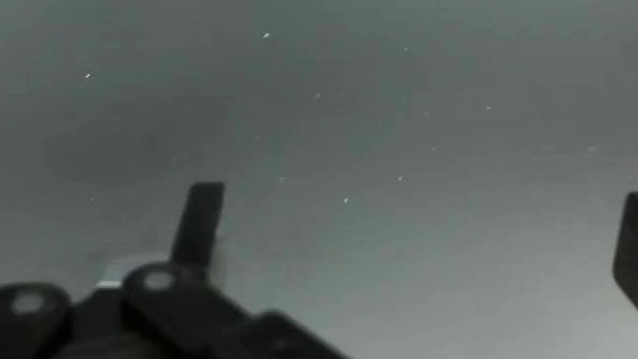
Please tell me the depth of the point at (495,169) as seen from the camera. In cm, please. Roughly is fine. 59 cm.
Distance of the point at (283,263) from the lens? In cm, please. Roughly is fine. 59 cm.
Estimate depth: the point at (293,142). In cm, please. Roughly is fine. 53 cm.
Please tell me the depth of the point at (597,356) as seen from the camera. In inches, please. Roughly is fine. 30 in.
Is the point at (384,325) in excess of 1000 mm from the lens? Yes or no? No.
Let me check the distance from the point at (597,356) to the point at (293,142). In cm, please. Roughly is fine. 42 cm.
